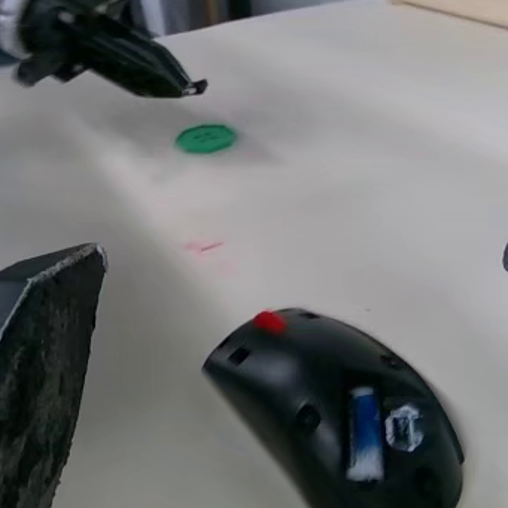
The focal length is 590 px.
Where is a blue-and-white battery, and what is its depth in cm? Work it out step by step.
Pixel: (364, 411)
Opposite edges: (364, 386), (364, 481)
Size in the image = 481 - 386 = 95 px
Physical size ≈ 3.1 cm
Depth = focal length × physical size / size in the image = 590 × 3.1 / 95 = 19.3 cm
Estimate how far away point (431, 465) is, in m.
0.186
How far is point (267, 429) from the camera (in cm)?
21.0
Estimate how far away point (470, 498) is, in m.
0.195
